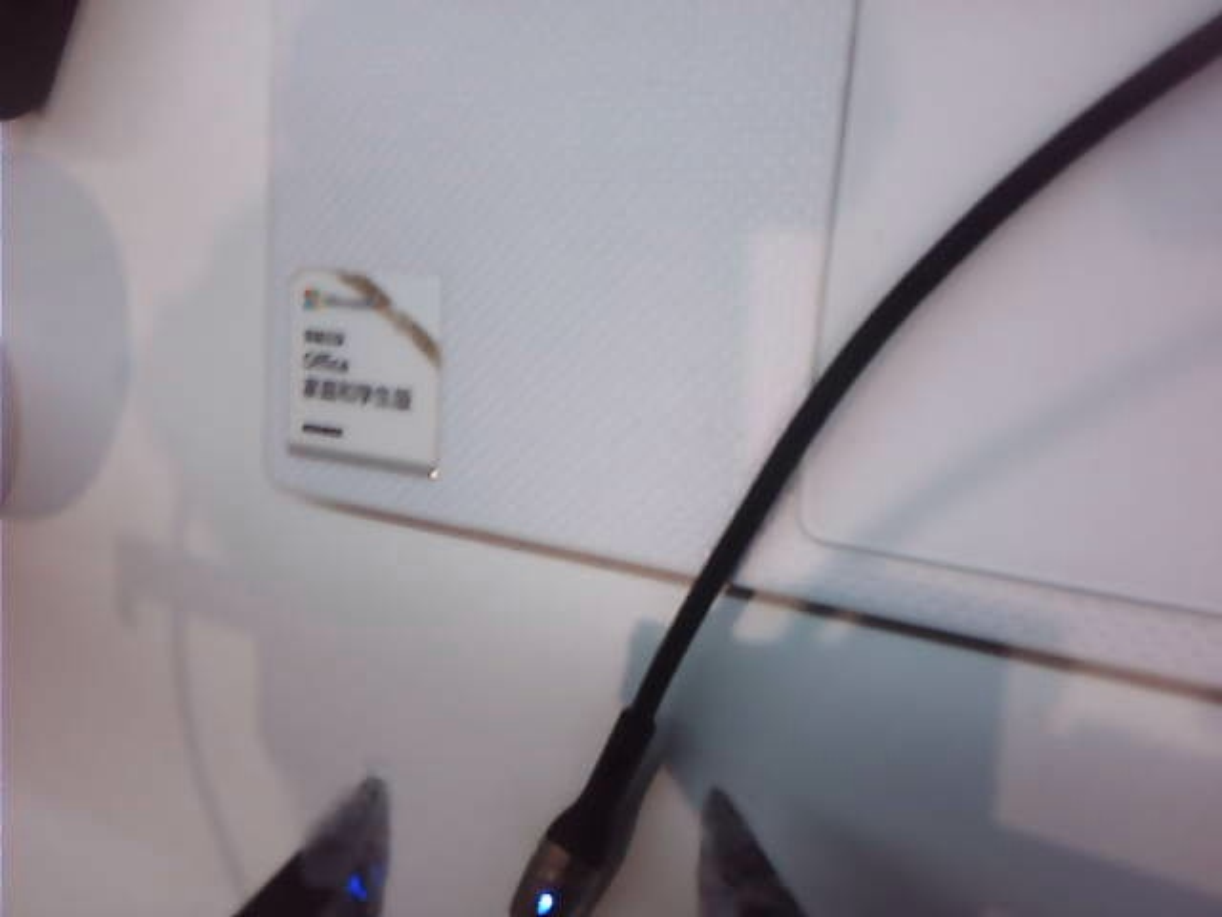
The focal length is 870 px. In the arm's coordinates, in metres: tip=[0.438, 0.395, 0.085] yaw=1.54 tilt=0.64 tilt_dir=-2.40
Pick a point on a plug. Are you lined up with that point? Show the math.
Plug: pixel (575, 862)
Spot straight below the gripper: (666, 697)
Error right in the picture ≈ -0.012 m
Error up in the picture ≈ -0.025 m
Picture right, in the arm's axes = (cos(yaw), sin(yaw)) = (cos(1.54), sin(1.54)) = (0.031, 1.000)
Picture up, in the arm's axes = (-sin(yaw), cos(yaw)) = (-1.000, 0.031)
Move = error right * picture right + error up * picture up = -0.012 * (0.031, 1.000) + (-0.025) * (-1.000, 0.031) = (0.025, -0.013) m
New position = tip + move = (0.438, 0.395) + (0.025, -0.013) = (0.463, 0.382) m
Length of the move = sqrt(0.025^2 + (-0.013)^2) = 0.028 m
Lined up (within 0.02 m)? 0.028 >= 0.02, so no
